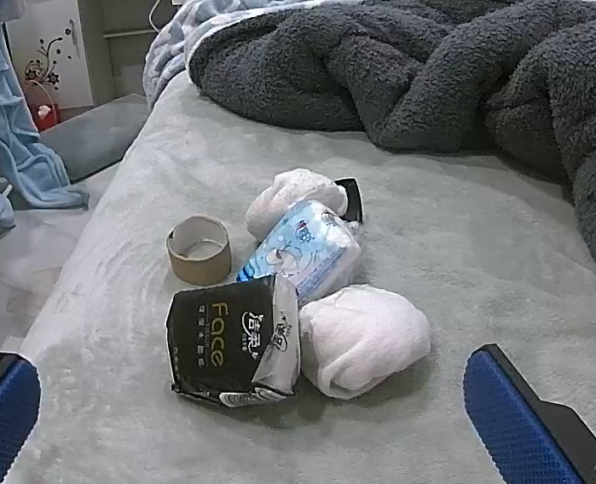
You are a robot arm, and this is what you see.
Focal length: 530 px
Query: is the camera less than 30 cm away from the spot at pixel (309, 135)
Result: Nope.
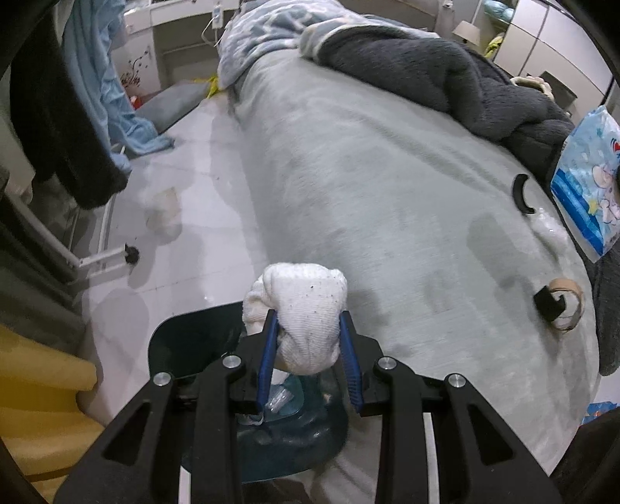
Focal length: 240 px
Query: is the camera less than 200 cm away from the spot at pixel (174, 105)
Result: Yep.
